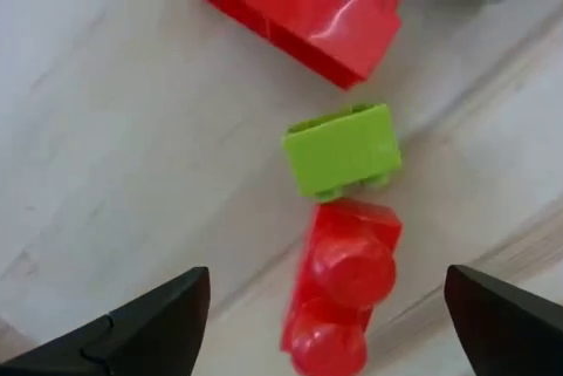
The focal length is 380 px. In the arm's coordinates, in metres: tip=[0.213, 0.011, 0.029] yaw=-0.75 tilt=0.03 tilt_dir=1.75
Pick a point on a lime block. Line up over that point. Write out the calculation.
Lime block: pixel (342, 150)
Going straight down, the gripper lands at: (330, 279)
Offset right in the picture ≈ 0.004 m
Offset up in the picture ≈ 0.035 m
Picture right, in the arm's axes = (cos(yaw), sin(yaw)) = (cos(-0.75), sin(-0.75)) = (0.732, -0.682)
Picture up, in the arm's axes = (-sin(yaw), cos(yaw)) = (0.682, 0.732)
Move = offset right * picture right + offset up * picture up = 0.004 * (0.732, -0.682) + 0.035 * (0.682, 0.732) = (0.027, 0.023) m
Goal = tip + move = (0.213, 0.011) + (0.027, 0.023) = (0.240, 0.034) m
Distance to move = sqrt(0.027^2 + 0.023^2) = 0.035 m
Lined up before moving (within 0.02 m)? 0.035 >= 0.02, so no
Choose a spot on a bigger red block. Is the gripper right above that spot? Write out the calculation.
Bigger red block: pixel (310, 36)
Going straight down, the gripper lands at: (330, 279)
Offset right in the picture ≈ -0.005 m
Offset up in the picture ≈ 0.066 m
Picture right, in the arm's axes = (cos(yaw), sin(yaw)) = (cos(-0.75), sin(-0.75)) = (0.732, -0.682)
Picture up, in the arm's axes = (-sin(yaw), cos(yaw)) = (0.682, 0.732)
Move = offset right * picture right + offset up * picture up = -0.005 * (0.732, -0.682) + 0.066 * (0.682, 0.732) = (0.041, 0.052) m
Goal = tip + move = (0.213, 0.011) + (0.041, 0.052) = (0.254, 0.063) m
Distance to move = sqrt(0.041^2 + 0.052^2) = 0.066 m
Lined up (within 0.02 m)? 0.066 >= 0.02, so no
